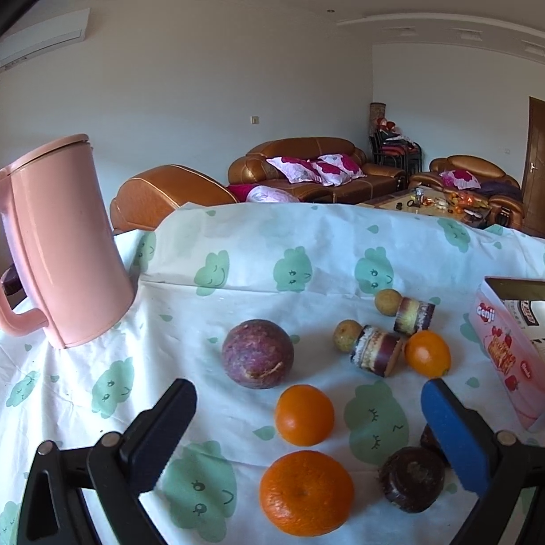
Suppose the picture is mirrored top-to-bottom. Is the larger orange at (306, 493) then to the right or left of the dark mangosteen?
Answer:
left
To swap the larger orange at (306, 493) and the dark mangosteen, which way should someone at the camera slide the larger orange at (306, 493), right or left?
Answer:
right
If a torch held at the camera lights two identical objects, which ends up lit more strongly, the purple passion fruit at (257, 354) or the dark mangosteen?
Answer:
the dark mangosteen
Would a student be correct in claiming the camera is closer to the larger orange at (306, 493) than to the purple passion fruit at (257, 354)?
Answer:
yes
